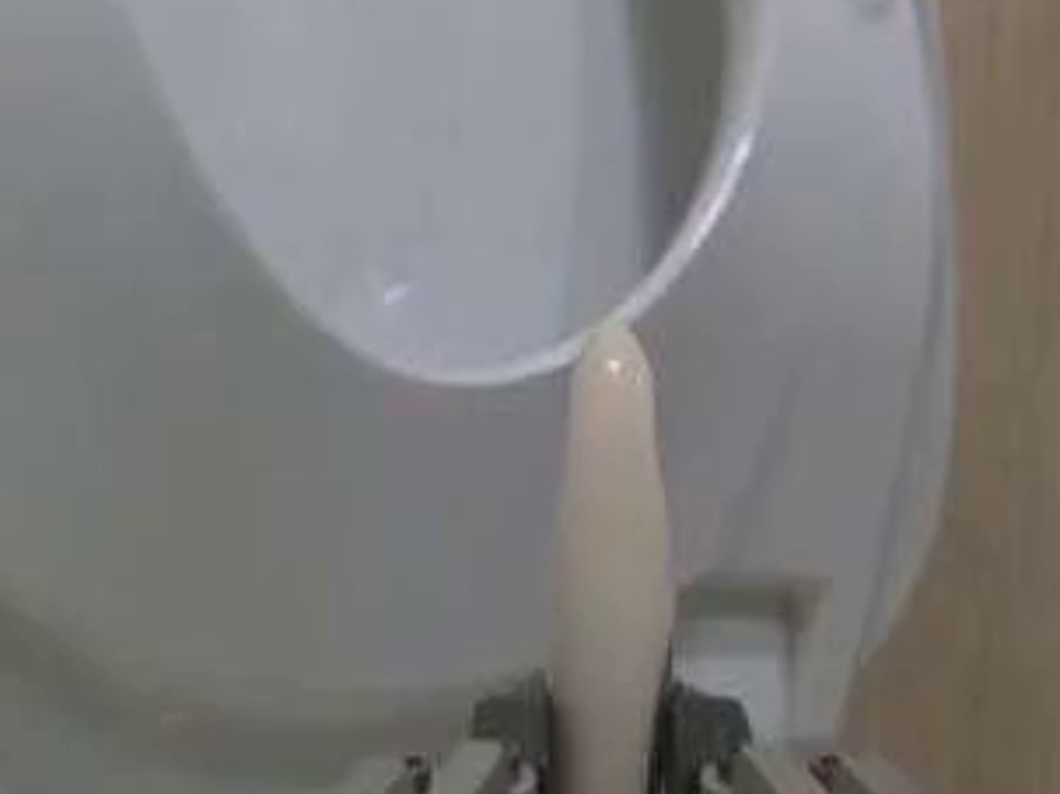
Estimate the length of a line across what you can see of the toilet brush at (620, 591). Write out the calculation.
Real size ≈ 2.0 cm
Edge pixels: (557, 589), (676, 594)
Size in the image = sqrt((676 - 557)^2 + (594 - 589)^2) = 119 px
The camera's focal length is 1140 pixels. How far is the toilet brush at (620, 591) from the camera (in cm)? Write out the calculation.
Distance from the camera = focal length * real size / size in the image = 1140 * 2.0 / 119 = 19.2 cm
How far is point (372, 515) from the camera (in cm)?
26.0
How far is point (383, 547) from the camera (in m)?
0.264
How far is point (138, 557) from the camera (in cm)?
23.0
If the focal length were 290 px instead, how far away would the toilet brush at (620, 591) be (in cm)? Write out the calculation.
Distance from the camera = focal length * real size / size in the image = 290 * 2.0 / 119 = 4.9 cm
